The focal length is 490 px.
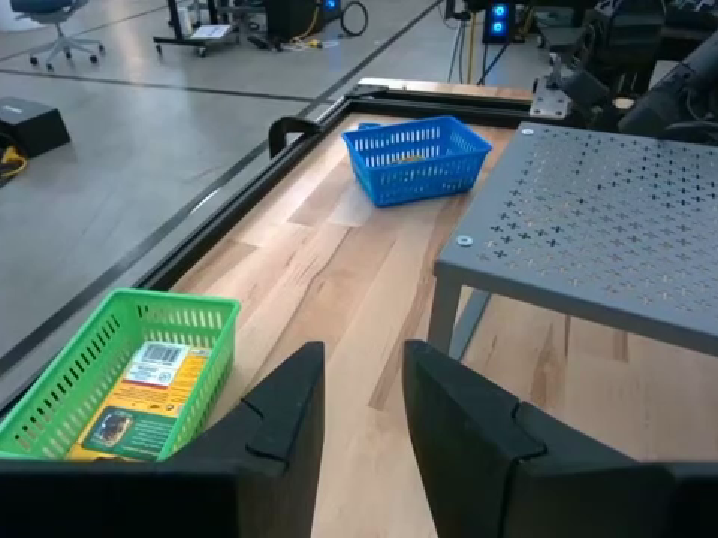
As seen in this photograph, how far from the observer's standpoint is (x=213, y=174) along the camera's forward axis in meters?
2.47

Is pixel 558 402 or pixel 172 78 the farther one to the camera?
pixel 172 78

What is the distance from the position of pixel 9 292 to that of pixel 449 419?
86.51 inches

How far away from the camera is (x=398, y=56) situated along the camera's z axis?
3.90 meters

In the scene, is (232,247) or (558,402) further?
(232,247)

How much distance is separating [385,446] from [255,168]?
2325 mm

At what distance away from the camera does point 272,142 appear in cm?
72.3

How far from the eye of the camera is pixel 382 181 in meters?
0.56

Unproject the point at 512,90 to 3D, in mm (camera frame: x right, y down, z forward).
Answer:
(256, -301, 837)

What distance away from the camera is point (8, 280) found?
6.017ft

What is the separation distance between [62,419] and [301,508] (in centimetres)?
31.6

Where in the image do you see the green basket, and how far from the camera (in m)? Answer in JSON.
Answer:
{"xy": [123, 381], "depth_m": 0.350}

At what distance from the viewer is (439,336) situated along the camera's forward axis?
0.32 m

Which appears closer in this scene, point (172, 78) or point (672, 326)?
point (672, 326)

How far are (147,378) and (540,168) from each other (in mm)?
328

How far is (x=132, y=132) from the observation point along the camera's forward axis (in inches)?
115.64

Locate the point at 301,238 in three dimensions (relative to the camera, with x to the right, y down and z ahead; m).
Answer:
(-0.065, -0.034, 0.533)

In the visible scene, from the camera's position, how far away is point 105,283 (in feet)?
5.92
